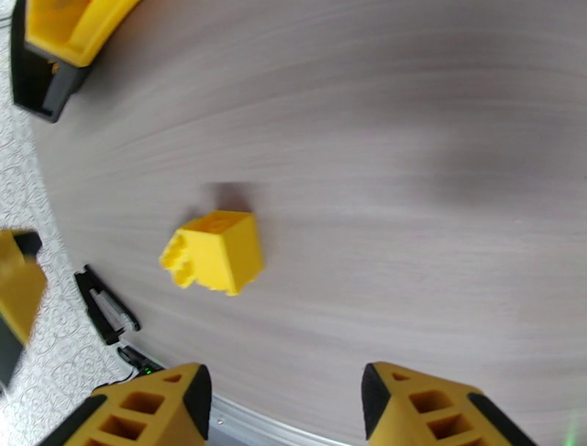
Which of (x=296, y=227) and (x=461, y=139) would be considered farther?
(x=296, y=227)

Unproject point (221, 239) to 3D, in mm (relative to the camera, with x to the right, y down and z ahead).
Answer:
(-36, 7, 160)

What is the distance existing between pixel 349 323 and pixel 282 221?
74mm

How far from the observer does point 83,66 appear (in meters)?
0.173

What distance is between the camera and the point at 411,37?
101 mm

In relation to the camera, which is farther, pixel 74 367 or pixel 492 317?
pixel 74 367

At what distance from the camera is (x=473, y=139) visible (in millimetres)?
106

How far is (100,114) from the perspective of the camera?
233mm

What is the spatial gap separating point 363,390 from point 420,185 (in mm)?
88

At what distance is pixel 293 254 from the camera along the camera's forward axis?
181 mm

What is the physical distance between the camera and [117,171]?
0.821 ft

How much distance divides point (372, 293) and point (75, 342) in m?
0.728

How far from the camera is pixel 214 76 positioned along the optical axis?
0.515ft

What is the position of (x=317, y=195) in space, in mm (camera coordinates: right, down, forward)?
(13, -16, 157)

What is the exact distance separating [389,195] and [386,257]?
0.033 meters

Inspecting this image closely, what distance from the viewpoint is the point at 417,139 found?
12.0cm

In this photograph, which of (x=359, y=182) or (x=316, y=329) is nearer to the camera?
(x=359, y=182)

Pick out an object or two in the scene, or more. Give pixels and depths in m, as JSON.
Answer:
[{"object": "yellow brick", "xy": [216, 253], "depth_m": 0.167}]
